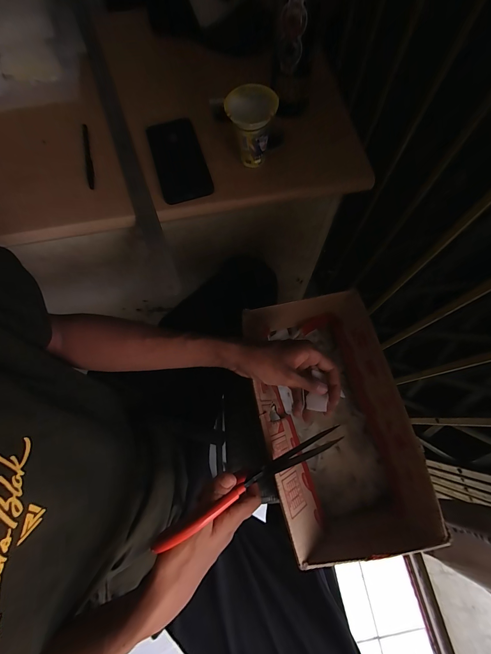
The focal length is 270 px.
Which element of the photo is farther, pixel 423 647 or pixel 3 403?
pixel 423 647

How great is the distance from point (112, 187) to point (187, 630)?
680mm

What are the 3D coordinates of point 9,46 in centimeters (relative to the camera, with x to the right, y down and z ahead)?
(-37.1, -44.1, 42.5)

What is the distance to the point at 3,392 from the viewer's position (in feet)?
0.665

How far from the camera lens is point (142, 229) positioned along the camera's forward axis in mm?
456

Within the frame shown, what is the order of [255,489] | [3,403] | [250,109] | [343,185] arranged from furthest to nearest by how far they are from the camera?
[343,185] → [250,109] → [255,489] → [3,403]

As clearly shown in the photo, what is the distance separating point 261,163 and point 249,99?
0.279 ft

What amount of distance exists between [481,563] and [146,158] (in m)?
0.776

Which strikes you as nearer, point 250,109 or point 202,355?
point 202,355

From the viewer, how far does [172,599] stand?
239 mm

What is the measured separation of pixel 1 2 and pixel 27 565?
28.24 inches

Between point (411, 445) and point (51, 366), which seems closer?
point (51, 366)

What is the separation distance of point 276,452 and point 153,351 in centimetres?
19.6

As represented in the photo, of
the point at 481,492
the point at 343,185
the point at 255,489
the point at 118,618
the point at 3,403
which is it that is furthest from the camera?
the point at 481,492

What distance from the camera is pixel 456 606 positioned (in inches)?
32.38

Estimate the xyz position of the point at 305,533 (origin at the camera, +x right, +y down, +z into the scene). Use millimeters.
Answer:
(69, 239, 311)

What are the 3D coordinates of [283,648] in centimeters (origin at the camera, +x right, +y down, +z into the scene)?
(5.5, 46.9, 39.4)

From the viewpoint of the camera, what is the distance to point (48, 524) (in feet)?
0.718

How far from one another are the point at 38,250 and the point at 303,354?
46.3 cm

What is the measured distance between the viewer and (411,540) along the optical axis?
301 millimetres

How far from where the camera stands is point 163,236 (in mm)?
485

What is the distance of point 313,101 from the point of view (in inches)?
17.61

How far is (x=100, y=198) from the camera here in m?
0.425
